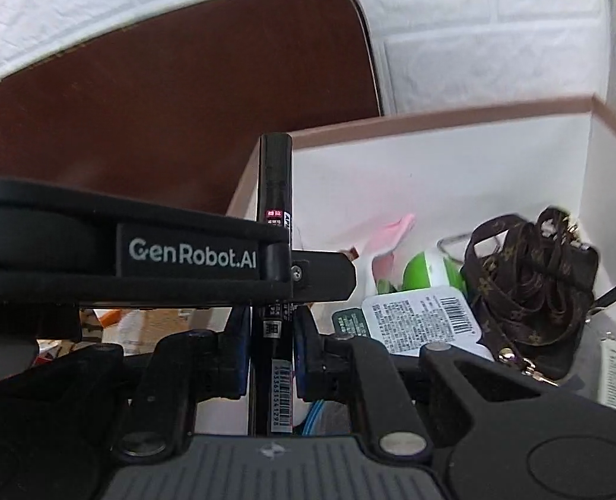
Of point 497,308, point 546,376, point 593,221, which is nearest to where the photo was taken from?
point 546,376

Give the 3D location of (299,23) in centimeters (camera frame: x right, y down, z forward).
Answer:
(-0.4, -15.1, 26.9)

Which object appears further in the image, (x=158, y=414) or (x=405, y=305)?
(x=405, y=305)

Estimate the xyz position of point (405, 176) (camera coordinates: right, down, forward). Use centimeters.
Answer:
(7.3, -5.4, 32.2)

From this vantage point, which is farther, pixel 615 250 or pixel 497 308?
pixel 615 250

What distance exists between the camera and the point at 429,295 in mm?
240

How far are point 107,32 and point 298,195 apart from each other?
0.206 meters

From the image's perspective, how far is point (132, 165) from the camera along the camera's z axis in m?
0.380

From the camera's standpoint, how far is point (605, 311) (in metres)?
0.249

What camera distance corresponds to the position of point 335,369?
95 mm

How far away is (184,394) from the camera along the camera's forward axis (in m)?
0.072

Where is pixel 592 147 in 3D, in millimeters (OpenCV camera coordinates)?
(217, -71, 278)

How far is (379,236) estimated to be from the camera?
31.9 centimetres

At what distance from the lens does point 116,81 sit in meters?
0.325

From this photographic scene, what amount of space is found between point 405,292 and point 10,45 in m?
0.450

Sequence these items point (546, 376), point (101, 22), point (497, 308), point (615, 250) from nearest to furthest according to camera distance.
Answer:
point (546, 376), point (497, 308), point (615, 250), point (101, 22)

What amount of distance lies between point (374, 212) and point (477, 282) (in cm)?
12.8

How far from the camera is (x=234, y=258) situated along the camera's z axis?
0.087m

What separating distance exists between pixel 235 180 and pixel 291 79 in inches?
4.13

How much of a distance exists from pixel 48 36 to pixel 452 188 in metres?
0.399

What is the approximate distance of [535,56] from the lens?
29.4 cm

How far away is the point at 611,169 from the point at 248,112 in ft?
0.894

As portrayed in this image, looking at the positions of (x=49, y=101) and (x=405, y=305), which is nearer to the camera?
(x=405, y=305)
